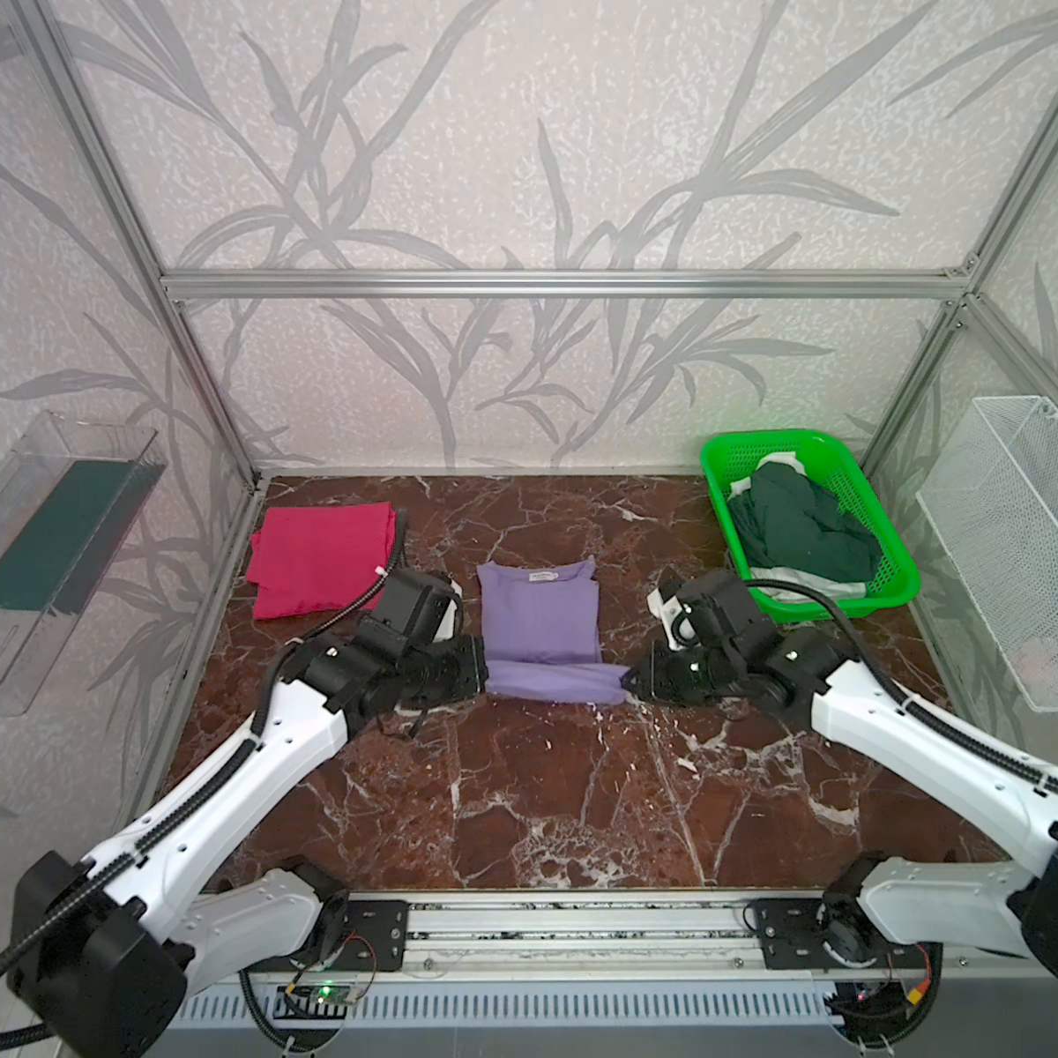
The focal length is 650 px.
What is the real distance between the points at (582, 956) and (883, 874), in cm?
33.9
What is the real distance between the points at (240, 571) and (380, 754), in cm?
42.6
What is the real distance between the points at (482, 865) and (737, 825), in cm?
32.9
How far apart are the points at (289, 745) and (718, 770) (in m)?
0.611
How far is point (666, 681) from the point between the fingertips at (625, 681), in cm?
10.3
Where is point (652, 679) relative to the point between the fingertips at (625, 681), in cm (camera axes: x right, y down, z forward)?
1.4, -2.7, -10.5
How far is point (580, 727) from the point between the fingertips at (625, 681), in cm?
15.1
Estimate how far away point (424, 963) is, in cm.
73.5
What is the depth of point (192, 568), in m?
1.093
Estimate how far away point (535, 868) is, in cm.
80.3
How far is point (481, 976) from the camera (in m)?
0.728
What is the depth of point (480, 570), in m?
1.070
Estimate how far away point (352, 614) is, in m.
0.606
